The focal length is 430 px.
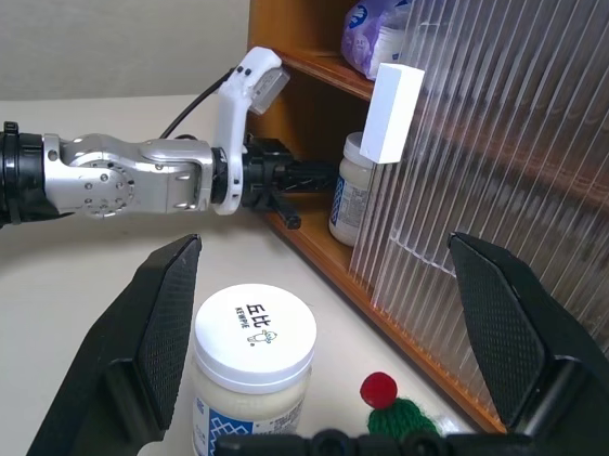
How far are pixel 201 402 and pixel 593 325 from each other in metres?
0.18

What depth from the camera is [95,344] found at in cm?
6.8

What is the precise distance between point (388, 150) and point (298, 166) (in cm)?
12.2

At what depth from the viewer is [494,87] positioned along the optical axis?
20.9 cm

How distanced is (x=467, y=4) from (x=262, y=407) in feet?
0.70

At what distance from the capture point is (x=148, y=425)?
7.4 cm

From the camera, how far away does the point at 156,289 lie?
8.0cm

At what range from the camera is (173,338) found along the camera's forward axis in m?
0.09

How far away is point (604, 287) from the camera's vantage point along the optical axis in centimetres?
19.0

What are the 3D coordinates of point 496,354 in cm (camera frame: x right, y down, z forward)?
(3.8, 2.5, 8.4)

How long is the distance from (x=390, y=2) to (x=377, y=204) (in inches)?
5.88

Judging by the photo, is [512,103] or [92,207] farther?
[92,207]

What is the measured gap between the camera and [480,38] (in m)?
0.21

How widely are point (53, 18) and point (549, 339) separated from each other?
3.511 ft

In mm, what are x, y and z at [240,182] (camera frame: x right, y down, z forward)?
(-50, -35, 329)

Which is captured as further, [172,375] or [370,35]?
[370,35]

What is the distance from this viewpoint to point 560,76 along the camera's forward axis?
185mm

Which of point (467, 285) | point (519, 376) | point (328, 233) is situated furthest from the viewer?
point (328, 233)

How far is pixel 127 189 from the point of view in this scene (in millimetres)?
289

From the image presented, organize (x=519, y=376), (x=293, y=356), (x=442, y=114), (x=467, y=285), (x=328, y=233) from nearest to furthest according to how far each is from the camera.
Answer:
(x=519, y=376) < (x=467, y=285) < (x=293, y=356) < (x=442, y=114) < (x=328, y=233)

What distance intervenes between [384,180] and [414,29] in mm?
91

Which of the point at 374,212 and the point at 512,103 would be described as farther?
the point at 374,212

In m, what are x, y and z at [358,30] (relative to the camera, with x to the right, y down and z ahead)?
(0.040, -0.148, 0.318)
